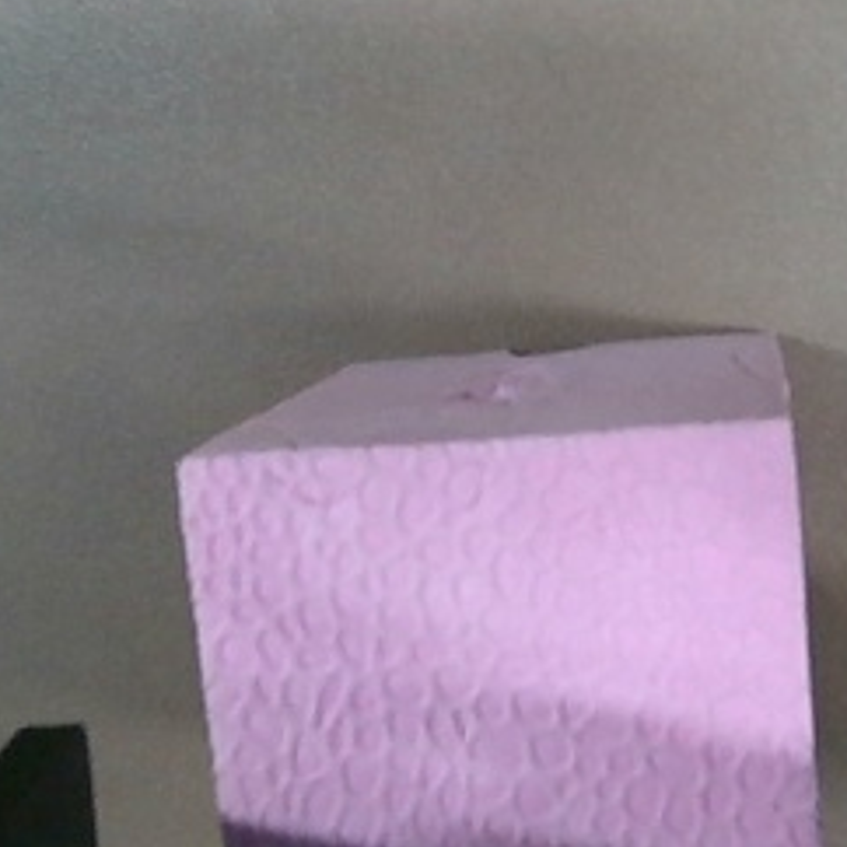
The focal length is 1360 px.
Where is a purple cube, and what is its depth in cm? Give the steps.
Pixel: (495, 586)
Opposite edges: (207, 713), (807, 669)
Span in the image = sqrt((807 - 207)^2 + (713 - 669)^2) = 602 px
True span ≈ 5.9 cm
Distance = focal length * true span / span in the image = 1360 * 5.9 / 602 = 13.3 cm
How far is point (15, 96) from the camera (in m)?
0.193
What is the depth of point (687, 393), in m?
0.145
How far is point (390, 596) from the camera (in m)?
0.131
